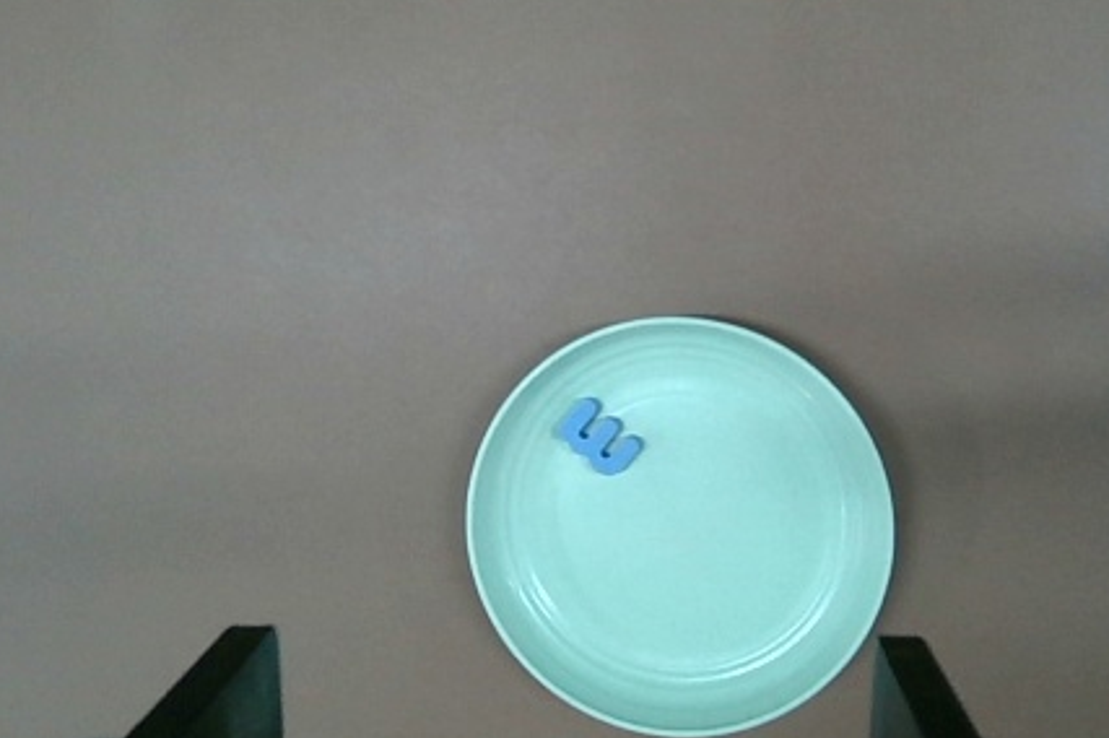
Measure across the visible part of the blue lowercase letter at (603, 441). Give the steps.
Physical size ~ 3.8 cm
Endpoints: (570, 412), (629, 464)
Size in pixels = sqrt((629 - 570)**2 + (464 - 412)**2) = 79 px
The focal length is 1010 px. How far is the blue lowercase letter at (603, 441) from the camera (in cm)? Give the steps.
Depth = focal length * physical size / size in pixels = 1010 * 3.8 / 79 = 48.6 cm
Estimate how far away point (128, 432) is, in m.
0.527
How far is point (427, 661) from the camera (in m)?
0.516
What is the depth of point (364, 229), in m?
0.508
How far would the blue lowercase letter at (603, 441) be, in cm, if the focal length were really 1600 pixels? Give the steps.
Depth = focal length * physical size / size in pixels = 1600 * 3.8 / 79 = 77.0 cm
